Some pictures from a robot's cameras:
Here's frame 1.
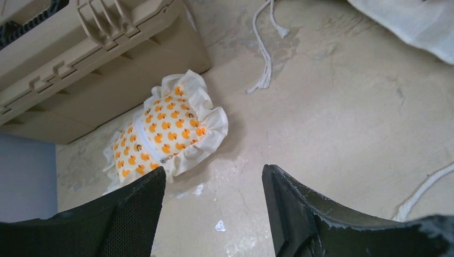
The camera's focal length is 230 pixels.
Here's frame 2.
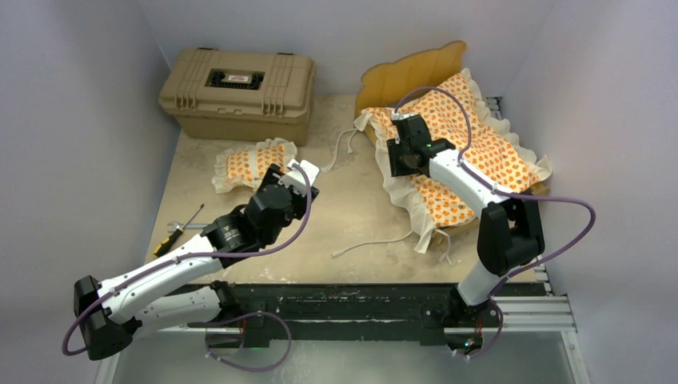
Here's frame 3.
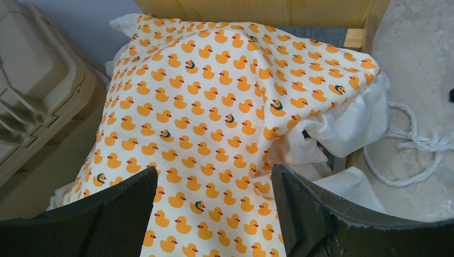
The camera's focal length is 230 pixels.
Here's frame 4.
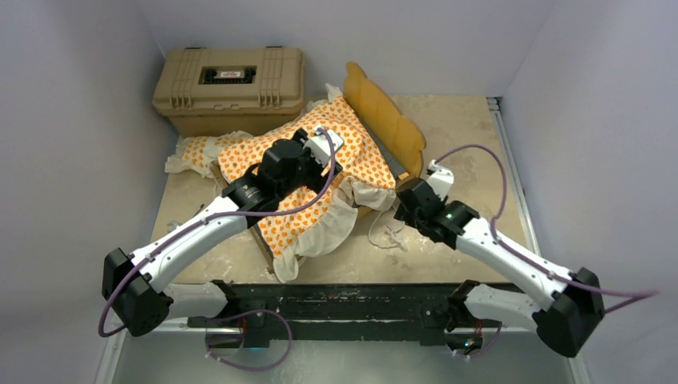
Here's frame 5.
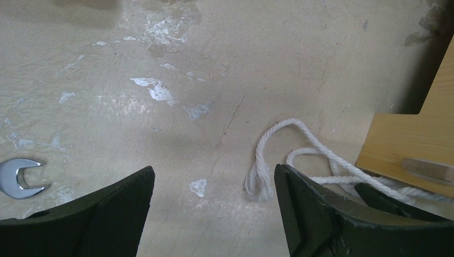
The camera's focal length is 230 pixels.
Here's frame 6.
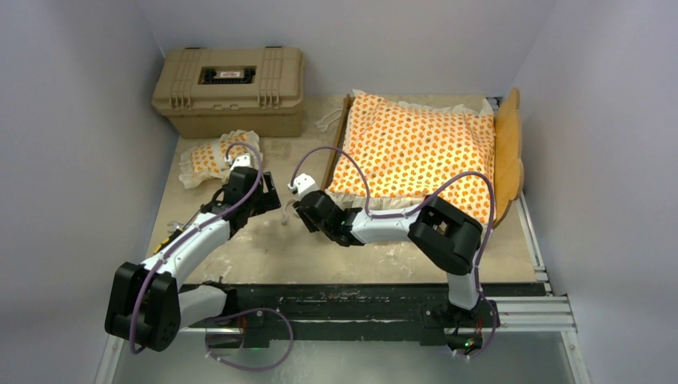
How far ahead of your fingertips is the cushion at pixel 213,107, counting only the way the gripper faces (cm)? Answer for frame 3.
11.5
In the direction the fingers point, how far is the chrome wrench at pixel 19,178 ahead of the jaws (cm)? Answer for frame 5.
1.1
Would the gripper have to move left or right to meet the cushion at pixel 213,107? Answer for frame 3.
left
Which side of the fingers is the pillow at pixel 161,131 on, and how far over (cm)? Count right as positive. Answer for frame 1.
-10.6
